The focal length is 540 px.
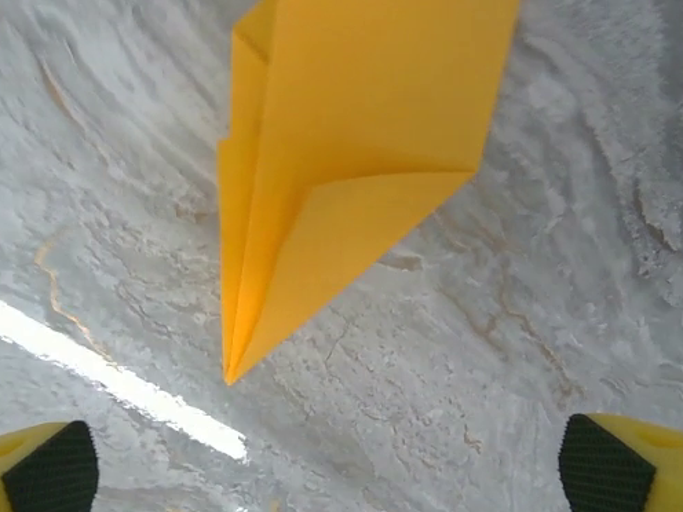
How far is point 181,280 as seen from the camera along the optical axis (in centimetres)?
19.9

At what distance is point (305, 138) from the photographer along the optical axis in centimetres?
17.6

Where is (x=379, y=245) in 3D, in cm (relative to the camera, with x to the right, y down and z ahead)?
(1.5, -0.4, 21.0)

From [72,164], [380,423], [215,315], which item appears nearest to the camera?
[72,164]

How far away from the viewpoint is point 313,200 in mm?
182

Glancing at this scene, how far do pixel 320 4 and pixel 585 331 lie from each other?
180 mm

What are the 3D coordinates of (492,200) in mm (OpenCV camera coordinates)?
(62, -23, 222)

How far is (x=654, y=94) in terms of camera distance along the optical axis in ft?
0.756

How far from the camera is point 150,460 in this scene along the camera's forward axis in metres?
0.209

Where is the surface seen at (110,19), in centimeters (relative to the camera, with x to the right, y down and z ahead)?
(-7.9, -8.1, 17.8)

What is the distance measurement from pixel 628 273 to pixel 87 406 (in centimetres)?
23.3

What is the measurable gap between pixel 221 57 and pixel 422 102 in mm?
74

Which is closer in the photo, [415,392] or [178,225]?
[178,225]

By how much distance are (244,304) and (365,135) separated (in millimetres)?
74

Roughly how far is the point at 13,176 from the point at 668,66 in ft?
0.864

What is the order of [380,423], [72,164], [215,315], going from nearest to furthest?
[72,164] → [215,315] → [380,423]

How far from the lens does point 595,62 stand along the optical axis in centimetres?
22.2

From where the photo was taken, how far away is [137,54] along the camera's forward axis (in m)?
0.182

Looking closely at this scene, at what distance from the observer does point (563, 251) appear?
234 millimetres

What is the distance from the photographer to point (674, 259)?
9.75 inches

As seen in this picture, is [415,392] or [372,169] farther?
[415,392]

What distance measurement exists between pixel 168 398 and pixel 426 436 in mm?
109
